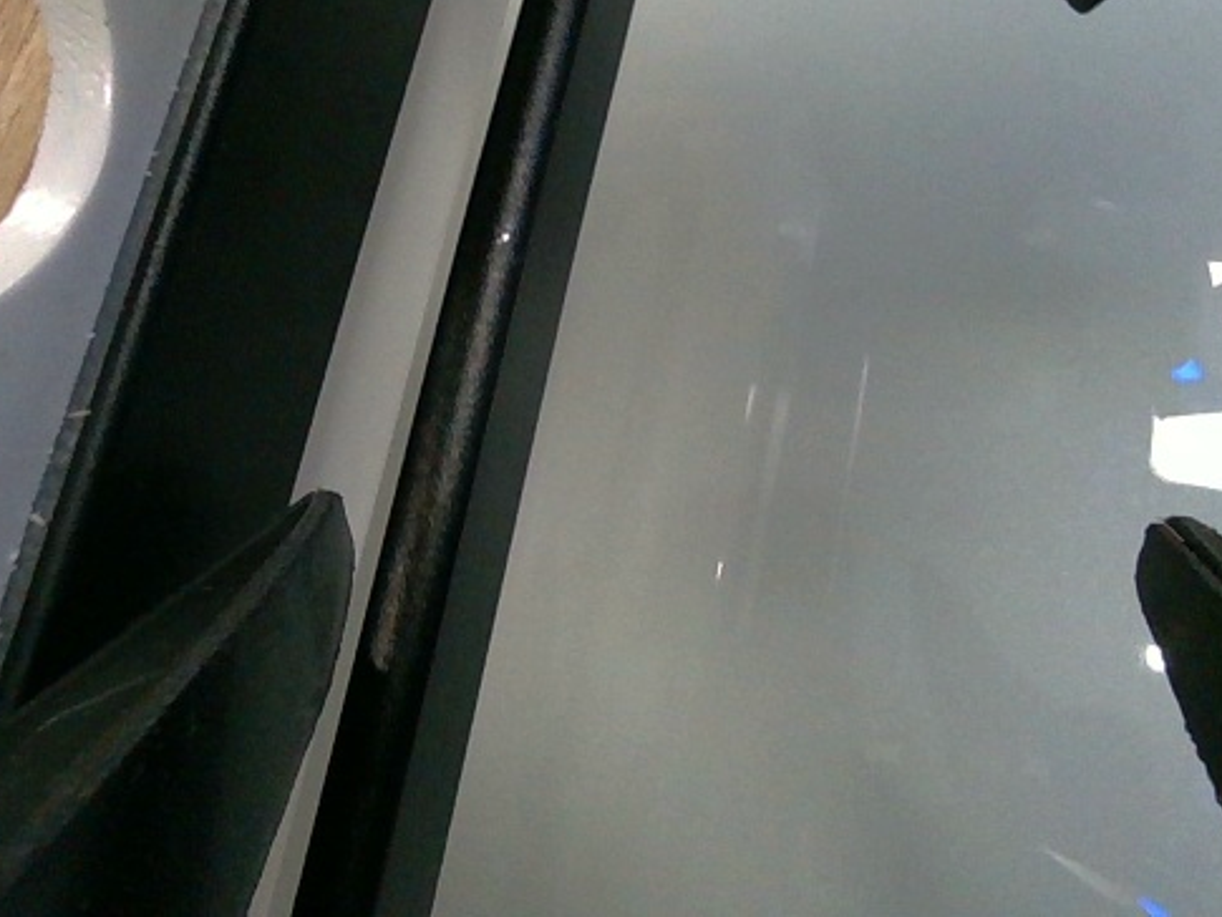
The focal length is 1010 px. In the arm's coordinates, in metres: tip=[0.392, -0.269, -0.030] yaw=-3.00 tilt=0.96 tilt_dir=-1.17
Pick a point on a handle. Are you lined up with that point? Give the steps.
Handle: at (510, 265)
Where the gripper would land if lowered straight down: (892, 653)
Gap right in the picture ~ -0.015 m
Gap up in the picture ~ 0.020 m
Picture right, in the arm's axes = (cos(yaw), sin(yaw)) = (cos(-3.00), sin(-3.00)) = (-0.990, -0.141)
Picture up, in the arm's axes = (-sin(yaw), cos(yaw)) = (0.141, -0.990)
Move = gap right * picture right + gap up * picture up = -0.015 * (-0.990, -0.141) + 0.020 * (0.141, -0.990) = (0.018, -0.018) m
Goal = tip + move = (0.392, -0.269) + (0.018, -0.018) = (0.410, -0.287) m
Length of the move = sqrt(0.018**2 + (-0.018)**2) = 0.025 m
Lined up (within 0.02 m)? 0.025 >= 0.02, so no
